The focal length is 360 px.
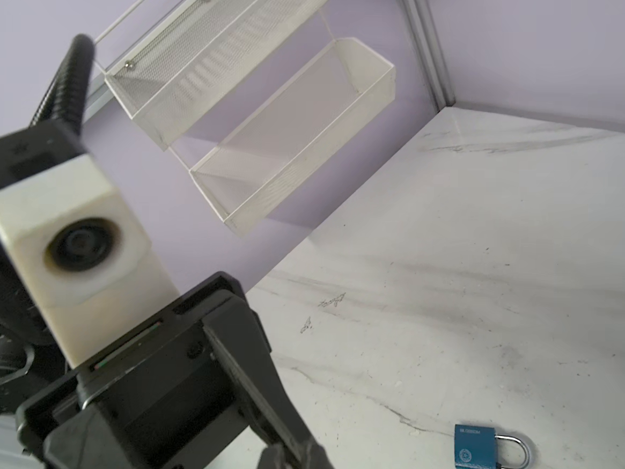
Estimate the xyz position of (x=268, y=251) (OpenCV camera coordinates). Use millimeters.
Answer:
(-92, 34, 727)

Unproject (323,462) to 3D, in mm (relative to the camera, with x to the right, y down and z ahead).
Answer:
(2, 50, 82)

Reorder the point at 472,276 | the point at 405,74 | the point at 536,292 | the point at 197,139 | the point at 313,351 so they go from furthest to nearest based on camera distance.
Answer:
1. the point at 405,74
2. the point at 197,139
3. the point at 313,351
4. the point at 472,276
5. the point at 536,292

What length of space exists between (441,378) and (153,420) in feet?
1.114

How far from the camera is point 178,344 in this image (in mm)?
142

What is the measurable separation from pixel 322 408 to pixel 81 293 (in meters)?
0.405

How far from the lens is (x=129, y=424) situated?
0.140 m

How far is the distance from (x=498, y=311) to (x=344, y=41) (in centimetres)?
44.2

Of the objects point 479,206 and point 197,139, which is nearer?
point 479,206

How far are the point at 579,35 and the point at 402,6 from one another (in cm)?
29.4

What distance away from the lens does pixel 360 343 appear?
1.602 ft

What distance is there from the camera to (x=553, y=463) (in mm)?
310

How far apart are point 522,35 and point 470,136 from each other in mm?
146

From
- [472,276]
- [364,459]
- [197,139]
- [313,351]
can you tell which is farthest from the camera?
[197,139]

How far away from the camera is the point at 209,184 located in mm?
605

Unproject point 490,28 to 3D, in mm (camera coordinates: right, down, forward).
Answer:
(277, -301, 608)

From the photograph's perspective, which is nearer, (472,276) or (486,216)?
(472,276)

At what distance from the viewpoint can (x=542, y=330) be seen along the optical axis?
38.6cm

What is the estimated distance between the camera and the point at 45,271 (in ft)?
0.309

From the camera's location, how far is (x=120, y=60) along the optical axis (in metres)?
0.509

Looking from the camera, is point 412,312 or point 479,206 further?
point 479,206

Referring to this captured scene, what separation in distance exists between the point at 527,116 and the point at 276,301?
1.658 ft

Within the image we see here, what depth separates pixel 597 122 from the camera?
53.7 centimetres
